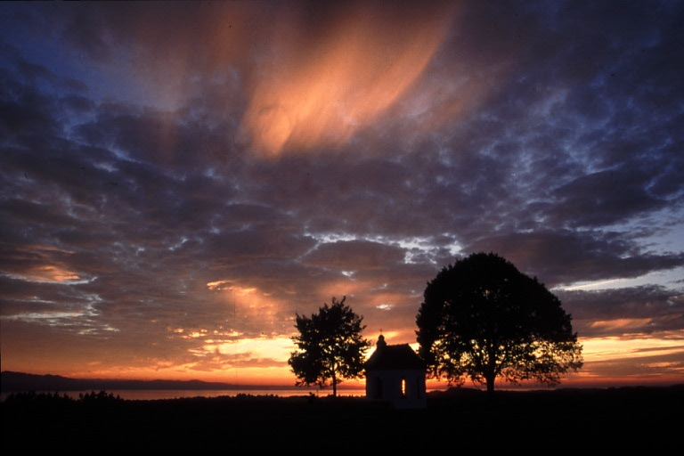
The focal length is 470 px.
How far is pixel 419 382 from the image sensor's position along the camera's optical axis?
4700 centimetres

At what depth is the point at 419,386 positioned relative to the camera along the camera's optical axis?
154 feet

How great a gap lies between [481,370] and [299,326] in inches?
837

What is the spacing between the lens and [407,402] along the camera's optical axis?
4547cm

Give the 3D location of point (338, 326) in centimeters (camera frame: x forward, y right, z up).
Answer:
(5484, -36, -1152)

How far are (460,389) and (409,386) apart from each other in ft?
80.1

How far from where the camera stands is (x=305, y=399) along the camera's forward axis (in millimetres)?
50594

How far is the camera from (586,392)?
6138 centimetres

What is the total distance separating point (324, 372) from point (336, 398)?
527cm

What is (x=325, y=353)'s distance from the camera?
2152 inches

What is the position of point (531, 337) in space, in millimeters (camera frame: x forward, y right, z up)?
(44594, 18009, -10382)

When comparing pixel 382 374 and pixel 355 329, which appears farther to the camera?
pixel 355 329

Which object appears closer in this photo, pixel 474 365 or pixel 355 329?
pixel 474 365

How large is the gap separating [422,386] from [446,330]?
623cm

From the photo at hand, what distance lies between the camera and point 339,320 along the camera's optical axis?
2173 inches

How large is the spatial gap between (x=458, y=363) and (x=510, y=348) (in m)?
5.20

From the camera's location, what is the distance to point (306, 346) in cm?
5456

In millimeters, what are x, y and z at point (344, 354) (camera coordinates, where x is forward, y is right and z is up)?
(54375, 258, -14623)

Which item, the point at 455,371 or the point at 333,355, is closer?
the point at 455,371

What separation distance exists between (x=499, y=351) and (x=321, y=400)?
59.8ft

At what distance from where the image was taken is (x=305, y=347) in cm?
5462
